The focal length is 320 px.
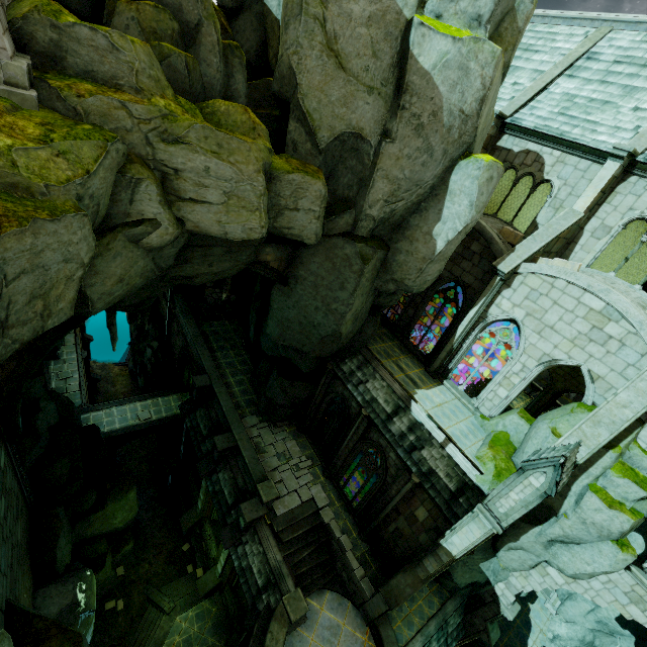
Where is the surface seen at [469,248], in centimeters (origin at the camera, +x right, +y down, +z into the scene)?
(680, -351, 1506)

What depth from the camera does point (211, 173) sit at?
8672 millimetres

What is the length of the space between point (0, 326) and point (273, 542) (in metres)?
15.3

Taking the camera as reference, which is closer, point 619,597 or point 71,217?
point 71,217

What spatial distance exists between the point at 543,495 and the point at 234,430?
47.9ft

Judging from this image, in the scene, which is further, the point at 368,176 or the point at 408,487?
the point at 408,487

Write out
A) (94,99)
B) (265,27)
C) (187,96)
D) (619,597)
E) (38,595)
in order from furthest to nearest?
(265,27) > (38,595) > (619,597) > (187,96) > (94,99)

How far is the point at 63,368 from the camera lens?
2650cm

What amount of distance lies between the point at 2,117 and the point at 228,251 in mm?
5938

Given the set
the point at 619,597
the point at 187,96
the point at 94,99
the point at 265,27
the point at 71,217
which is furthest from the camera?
the point at 265,27

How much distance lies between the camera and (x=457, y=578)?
15039 mm

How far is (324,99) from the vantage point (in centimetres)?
1022

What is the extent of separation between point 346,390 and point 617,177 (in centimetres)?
1489

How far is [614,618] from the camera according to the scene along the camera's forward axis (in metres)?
21.6

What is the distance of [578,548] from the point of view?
11.9 m

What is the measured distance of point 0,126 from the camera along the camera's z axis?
5.49 metres

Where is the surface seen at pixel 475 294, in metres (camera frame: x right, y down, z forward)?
(7.07, -1.34, 15.02)

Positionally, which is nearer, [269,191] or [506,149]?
[269,191]

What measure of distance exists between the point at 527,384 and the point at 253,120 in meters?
14.6

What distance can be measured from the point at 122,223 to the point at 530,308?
47.6 ft

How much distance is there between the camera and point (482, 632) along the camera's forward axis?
16.1 m

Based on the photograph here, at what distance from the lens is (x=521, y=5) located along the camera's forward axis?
10117mm

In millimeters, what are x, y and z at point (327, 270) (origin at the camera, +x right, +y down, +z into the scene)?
(138, -2074, 12641)
